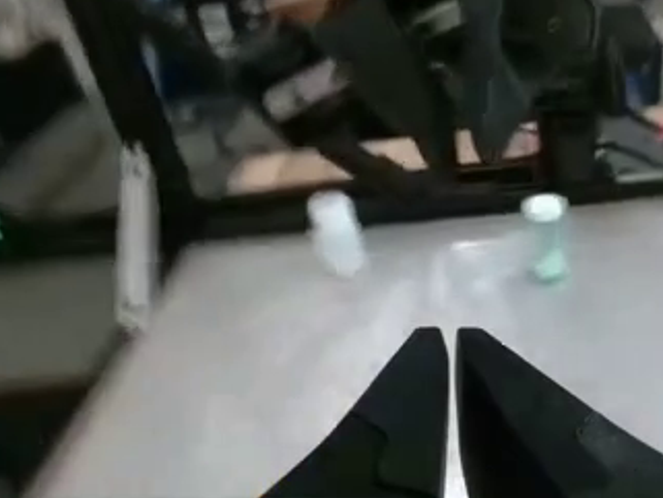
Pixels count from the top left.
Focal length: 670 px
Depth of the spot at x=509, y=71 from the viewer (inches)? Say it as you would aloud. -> eight inches
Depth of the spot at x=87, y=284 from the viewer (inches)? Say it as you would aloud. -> twenty-seven inches
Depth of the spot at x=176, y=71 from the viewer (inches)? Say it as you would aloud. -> twenty-two inches
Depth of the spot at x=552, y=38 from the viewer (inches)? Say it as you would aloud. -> nine inches
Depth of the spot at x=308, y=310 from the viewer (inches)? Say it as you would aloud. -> twenty inches
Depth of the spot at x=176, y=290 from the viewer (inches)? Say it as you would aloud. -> twenty-three inches
